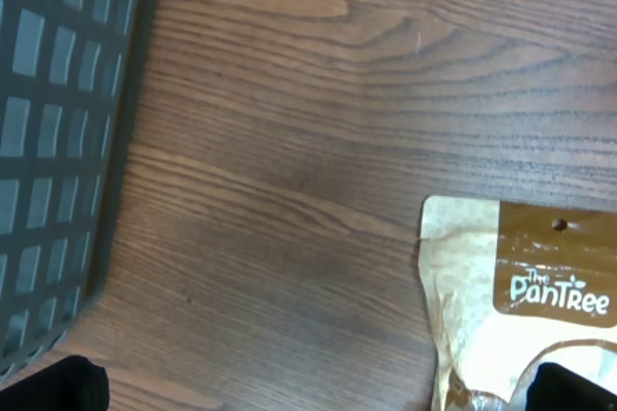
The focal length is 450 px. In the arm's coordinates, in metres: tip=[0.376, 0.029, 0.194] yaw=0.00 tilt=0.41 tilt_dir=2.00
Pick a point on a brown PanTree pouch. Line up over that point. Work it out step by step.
Brown PanTree pouch: pixel (563, 286)
Going straight down, the gripper lands at: (367, 251)
Gap right in the image ~ 0.111 m
Gap up in the image ~ -0.012 m
Image right, in the arm's axes = (cos(yaw), sin(yaw)) = (cos(0.00), sin(0.00)) = (1.000, 0.000)
Image up, in the arm's axes = (-sin(yaw), cos(yaw)) = (0.000, 1.000)
Move = gap right * image right + gap up * image up = 0.111 * (1.000, 0.000) + (-0.012) * (0.000, 1.000) = (0.111, -0.012) m
Target = tip + move = (0.376, 0.029) + (0.111, -0.012) = (0.487, 0.017) m
Length of the move = sqrt(0.111**2 + (-0.012)**2) = 0.112 m
Lined up already (within 0.02 m)? 0.112 >= 0.02, so no
